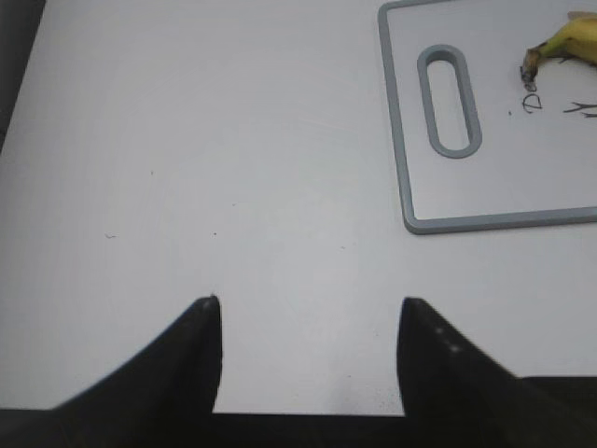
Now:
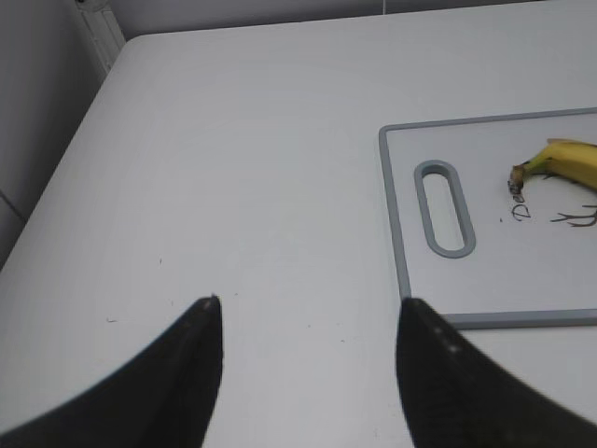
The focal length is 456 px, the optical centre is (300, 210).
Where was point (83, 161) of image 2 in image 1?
[52, 61]
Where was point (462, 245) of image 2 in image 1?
[467, 144]
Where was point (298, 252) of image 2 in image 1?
[294, 157]
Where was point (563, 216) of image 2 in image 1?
[578, 105]
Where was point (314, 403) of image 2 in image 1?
[316, 309]
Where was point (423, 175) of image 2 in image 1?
[427, 62]
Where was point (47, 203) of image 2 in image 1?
[21, 111]
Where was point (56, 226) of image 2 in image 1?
[35, 137]
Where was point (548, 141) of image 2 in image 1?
[570, 16]
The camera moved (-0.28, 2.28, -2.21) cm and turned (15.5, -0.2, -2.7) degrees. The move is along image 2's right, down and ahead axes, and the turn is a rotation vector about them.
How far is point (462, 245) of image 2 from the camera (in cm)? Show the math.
Same point in image 1: (467, 144)
Lens distortion: small
With the camera's turn undone = (467, 144) rotated by (-15.5, 0.2, 2.7) degrees = (469, 276)
Shift in y = 276 - 245 = 31 px
Pixels from centre = 276 - 210 = 66 px
Depth = (focal length * move down - pixels from centre * move ahead) / shift = (456 * 2.28 - 66 * (-2.21)) / 31 = (1039.68 - (-145.86)) / 31 = 1185.54 / 31 = 38.2 cm
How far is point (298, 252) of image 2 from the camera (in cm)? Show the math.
Same point in image 1: (294, 157)
Lens distortion: small
With the camera's turn undone = (294, 157) rotated by (-15.5, 0.2, 2.7) degrees = (295, 281)
Shift in y = 281 - 252 = 29 px
Pixels from centre = 281 - 210 = 71 px
Depth = (focal length * move down - pixels from centre * move ahead) / shift = (456 * 2.28 - 71 * (-2.21)) / 29 = (1039.68 - (-156.91)) / 29 = 1196.59 / 29 = 41.3 cm
